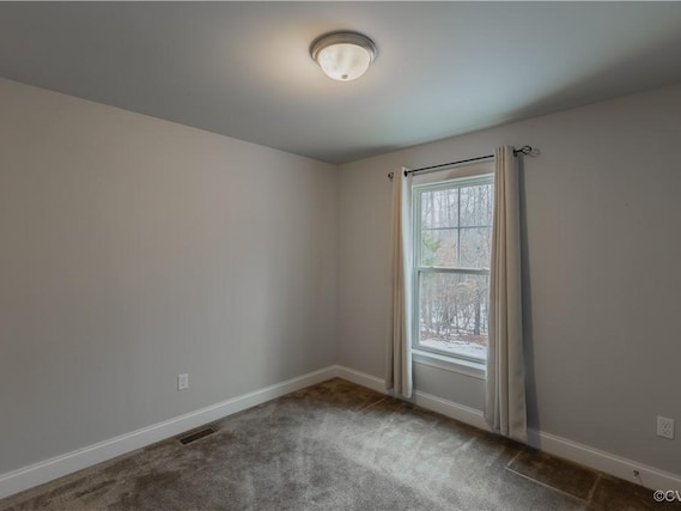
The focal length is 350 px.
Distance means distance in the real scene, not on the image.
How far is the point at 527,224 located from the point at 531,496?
173cm

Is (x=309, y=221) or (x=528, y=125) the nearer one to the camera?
(x=528, y=125)

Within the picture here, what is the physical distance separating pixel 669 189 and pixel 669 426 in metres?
1.37

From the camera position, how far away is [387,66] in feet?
6.15

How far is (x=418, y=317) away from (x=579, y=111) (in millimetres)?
2029

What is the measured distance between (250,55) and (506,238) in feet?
6.65

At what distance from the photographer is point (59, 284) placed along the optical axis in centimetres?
222

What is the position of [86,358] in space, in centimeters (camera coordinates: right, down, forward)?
(-165, 67, 232)

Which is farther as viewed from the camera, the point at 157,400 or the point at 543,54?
the point at 157,400

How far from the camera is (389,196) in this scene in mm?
3459

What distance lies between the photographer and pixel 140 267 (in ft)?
8.38

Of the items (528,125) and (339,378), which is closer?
(528,125)

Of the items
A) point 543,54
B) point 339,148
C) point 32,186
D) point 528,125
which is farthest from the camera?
point 339,148

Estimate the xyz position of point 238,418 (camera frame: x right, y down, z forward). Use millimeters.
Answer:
(-846, 1357, 2950)

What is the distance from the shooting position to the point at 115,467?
2280 mm

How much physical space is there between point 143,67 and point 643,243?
3.05 m

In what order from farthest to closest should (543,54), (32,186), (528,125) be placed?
(528,125), (32,186), (543,54)

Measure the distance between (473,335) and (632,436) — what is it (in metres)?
1.15

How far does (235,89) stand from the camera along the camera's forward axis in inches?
84.9

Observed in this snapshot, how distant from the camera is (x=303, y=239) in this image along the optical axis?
367 centimetres

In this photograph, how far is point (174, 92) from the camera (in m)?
2.22

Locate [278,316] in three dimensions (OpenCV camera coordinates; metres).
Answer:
(-0.60, 0.60, 3.45)

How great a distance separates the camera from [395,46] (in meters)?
1.69
